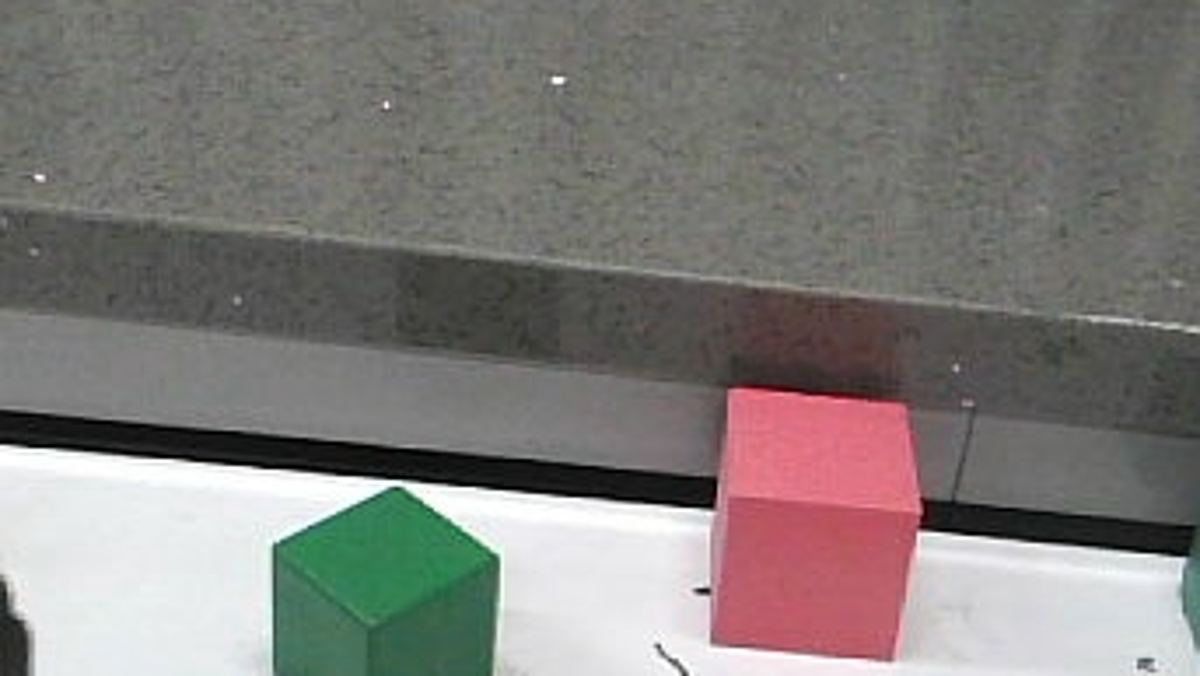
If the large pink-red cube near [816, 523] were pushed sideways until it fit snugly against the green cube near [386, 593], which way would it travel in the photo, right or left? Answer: Left
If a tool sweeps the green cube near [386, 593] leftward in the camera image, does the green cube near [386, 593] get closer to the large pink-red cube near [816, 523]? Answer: No
